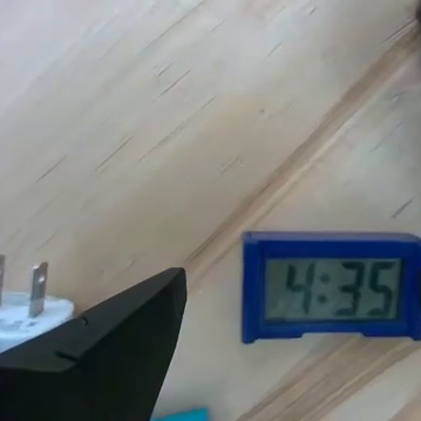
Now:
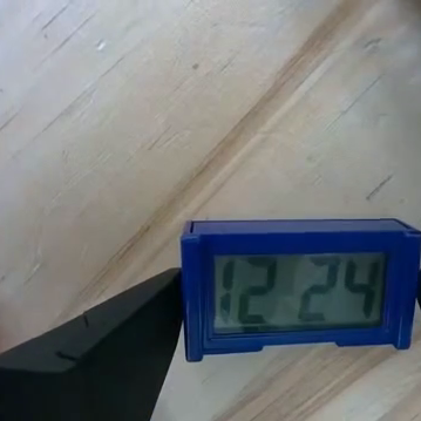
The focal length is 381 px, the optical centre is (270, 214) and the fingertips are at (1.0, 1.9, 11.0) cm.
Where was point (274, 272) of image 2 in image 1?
[313, 273]
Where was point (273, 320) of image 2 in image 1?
[312, 312]
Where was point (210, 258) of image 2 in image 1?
[263, 260]
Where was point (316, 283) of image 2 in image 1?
[346, 283]
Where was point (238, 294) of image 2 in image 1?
[284, 290]
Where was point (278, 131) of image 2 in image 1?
[323, 161]
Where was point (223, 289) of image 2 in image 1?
[272, 285]
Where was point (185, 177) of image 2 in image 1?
[249, 195]
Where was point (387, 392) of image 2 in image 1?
[408, 385]
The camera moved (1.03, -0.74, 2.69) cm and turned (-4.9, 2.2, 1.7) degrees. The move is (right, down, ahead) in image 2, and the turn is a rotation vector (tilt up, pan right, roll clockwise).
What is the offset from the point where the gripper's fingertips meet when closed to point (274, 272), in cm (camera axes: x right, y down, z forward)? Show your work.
Same point in image 1: (313, 273)
Lens distortion: small
Without the rotation = (313, 273) rotated by (4.9, -2.2, -1.7) degrees = (299, 239)
Shift in y = 239 - 272 = -33 px
Pixels from centre = 239 - 214 = 25 px
Depth = (focal length × move down - pixels from centre × move ahead) / shift = (381 × (-0.74) - 25 × 2.69) / (-33) = (-281.94 - 67.25) / (-33) = -349.19 / (-33) = 10.6 cm
Right of the camera = (x - centre x) × depth / focal length = (274 - 270) × 10.6 / 381 = 0.1 cm
Down from the camera = (y - centre y) × depth / focal length = (272 - 214) × 10.6 / 381 = 1.6 cm
From the fingertips = (right, down, depth) - fingertips = (0.1, 1.6, 10.6) - (1.0, 1.9, 11.0) = (-0.9, -0.3, -0.4) cm
If I closed now, would that point be between the fingertips? yes
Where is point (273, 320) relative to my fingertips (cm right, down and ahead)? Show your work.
Same point in image 1: (312, 312)
Lens distortion: small
Without the rotation = (312, 312) rotated by (4.9, -2.2, -1.7) degrees = (299, 277)
Shift in y = 277 - 320 = -43 px
Pixels from centre = 277 - 214 = 63 px
Depth = (focal length × move down - pixels from centre × move ahead) / shift = (381 × (-0.74) - 63 × 2.69) / (-43) = (-281.94 - 169.47) / (-43) = -451.41 / (-43) = 10.5 cm
Right of the camera = (x - centre x) × depth / focal length = (273 - 270) × 10.5 / 381 = 0.1 cm
Down from the camera = (y - centre y) × depth / focal length = (320 - 214) × 10.5 / 381 = 2.9 cm
From the fingertips = (right, down, depth) - fingertips = (0.1, 2.9, 10.5) - (1.0, 1.9, 11.0) = (-0.9, 1.0, -0.5) cm
If I closed now, would that point be between the fingertips? yes
